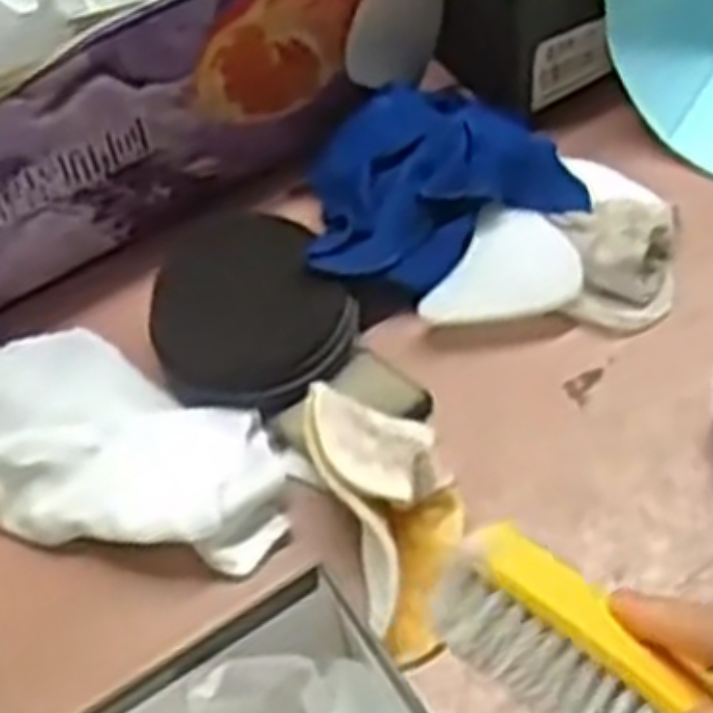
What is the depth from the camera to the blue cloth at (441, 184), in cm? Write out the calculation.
Edge pixels: (312, 191), (588, 191)
Real size parallel to the image plane: about 13.5 cm
Size in pixels = 588 - 312 = 276 px
Focal length: about 1380 px
Depth = focal length * real size / size in pixels = 1380 * 13.5 / 276 = 67.5 cm
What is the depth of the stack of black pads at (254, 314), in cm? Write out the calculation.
Edge pixels: (149, 314), (360, 314)
Real size parallel to the image plane: about 9.7 cm
Size in pixels = 360 - 149 = 211 px
Depth = focal length * real size / size in pixels = 1380 * 9.7 / 211 = 63.4 cm
